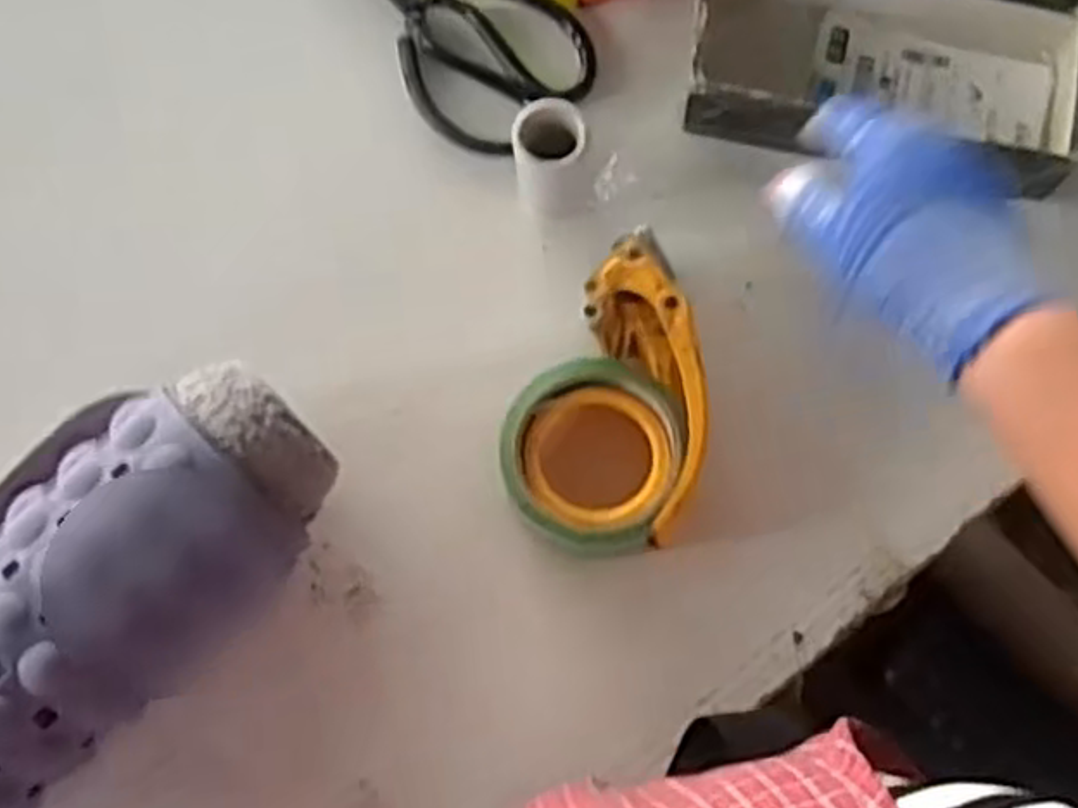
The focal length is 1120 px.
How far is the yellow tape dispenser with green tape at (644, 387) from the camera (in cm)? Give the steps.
Edge pixels: (682, 287), (534, 530)
Real size ≈ 14.5 cm
Apparent size = √((682 - 534)² + (530 - 287)²) = 285 px
Depth = focal length × real size / apparent size = 1120 × 14.5 / 285 = 57.0 cm
